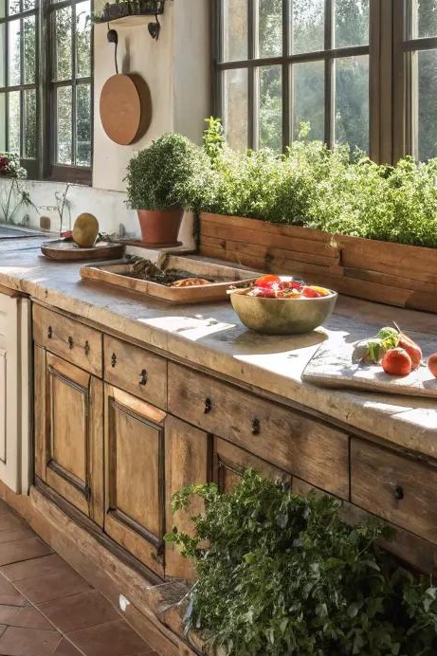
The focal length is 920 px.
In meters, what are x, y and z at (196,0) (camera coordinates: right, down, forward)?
(-0.09, -1.38, 3.73)

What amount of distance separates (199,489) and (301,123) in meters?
1.59

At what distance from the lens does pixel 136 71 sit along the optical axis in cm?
398

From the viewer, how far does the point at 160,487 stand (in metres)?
2.70

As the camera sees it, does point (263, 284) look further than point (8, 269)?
No

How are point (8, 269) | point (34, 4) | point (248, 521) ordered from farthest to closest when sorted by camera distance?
point (34, 4) → point (8, 269) → point (248, 521)

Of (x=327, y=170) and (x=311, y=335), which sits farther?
(x=327, y=170)

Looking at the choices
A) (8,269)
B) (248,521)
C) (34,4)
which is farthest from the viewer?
(34,4)

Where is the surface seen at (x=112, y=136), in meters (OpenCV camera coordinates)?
(-0.49, -0.87, 4.12)

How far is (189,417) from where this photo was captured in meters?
2.52

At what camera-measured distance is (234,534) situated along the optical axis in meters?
2.17

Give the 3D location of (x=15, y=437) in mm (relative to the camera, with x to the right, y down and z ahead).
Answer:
(-765, 402, 3522)

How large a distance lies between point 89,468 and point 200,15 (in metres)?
1.93

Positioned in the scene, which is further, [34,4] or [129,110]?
[34,4]

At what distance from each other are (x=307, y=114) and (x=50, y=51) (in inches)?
85.9

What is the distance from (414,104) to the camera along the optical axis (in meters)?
2.97

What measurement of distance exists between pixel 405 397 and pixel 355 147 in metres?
1.50

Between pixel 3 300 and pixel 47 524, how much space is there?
831 mm

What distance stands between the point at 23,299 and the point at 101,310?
681mm

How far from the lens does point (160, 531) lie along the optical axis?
108 inches

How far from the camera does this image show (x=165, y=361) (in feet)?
8.52

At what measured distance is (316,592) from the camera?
75.5 inches

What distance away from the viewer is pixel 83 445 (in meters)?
3.11
